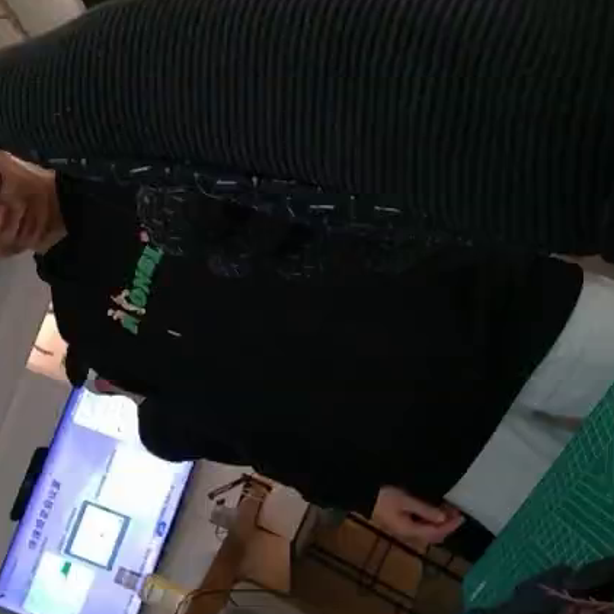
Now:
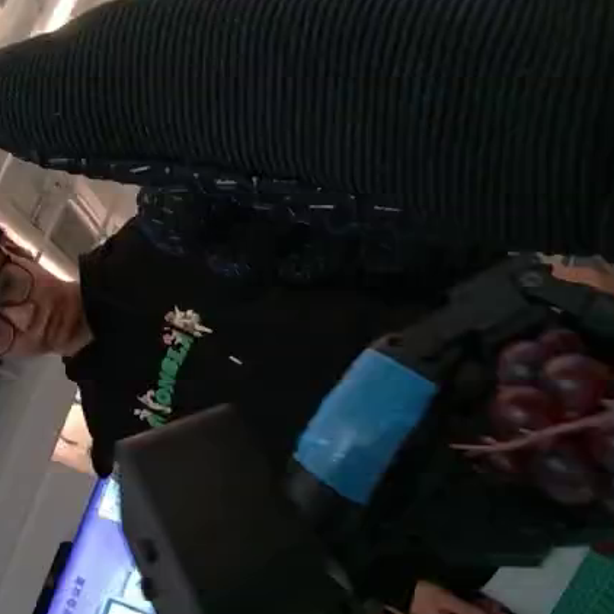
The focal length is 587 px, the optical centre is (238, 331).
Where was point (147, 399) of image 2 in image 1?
[121, 299]
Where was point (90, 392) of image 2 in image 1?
[63, 292]
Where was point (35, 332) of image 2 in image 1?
[7, 235]
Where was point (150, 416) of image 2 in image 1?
[124, 317]
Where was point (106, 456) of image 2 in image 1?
[82, 359]
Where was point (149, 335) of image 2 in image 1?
[125, 231]
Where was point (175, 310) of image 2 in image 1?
hidden
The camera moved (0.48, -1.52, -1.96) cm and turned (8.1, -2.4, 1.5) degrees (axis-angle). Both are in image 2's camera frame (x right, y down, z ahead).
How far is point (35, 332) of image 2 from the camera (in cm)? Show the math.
Match in image 1: (7, 235)
Lens distortion: small
Without the rotation = (7, 235) rotated by (-8.1, 2.4, -1.5) degrees = (36, 325)
Parallax in y = 325 - 332 = -7 px, too small to triangulate
Depth by eye ≈ 69.0 cm
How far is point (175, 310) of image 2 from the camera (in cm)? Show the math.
Match in image 1: hidden, so can't triangulate
Depth by eye ≈ 66.6 cm
